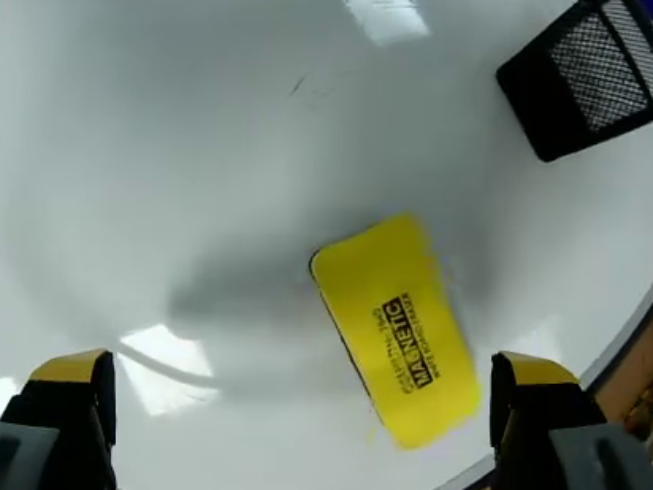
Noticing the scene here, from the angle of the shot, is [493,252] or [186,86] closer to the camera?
[186,86]

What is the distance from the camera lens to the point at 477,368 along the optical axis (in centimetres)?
17.2

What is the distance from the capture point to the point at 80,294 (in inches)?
5.65

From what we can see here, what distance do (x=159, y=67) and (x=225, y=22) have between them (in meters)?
0.048

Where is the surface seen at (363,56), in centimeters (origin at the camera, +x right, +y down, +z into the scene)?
(2.3, -10.7, 16.9)

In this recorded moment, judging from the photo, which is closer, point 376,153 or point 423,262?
point 423,262

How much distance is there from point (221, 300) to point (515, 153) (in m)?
0.192

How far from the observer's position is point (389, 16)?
173 millimetres

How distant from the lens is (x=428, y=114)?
173 millimetres

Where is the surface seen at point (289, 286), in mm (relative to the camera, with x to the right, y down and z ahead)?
(-18, 20, 160)

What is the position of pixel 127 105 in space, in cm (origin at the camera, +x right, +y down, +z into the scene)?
(-11.0, -7.6, 15.0)

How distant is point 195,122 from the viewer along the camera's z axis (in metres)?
0.156

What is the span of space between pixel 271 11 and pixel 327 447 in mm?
252

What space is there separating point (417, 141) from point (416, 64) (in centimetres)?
5.1

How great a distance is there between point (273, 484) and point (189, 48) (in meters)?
0.255

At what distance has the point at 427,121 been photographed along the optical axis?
0.567ft

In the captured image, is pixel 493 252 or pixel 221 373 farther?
pixel 493 252

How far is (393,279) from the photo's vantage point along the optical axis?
0.139 meters

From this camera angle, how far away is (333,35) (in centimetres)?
16.8

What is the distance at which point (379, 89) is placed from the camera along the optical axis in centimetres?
17.0

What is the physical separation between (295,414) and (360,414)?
1.34 inches
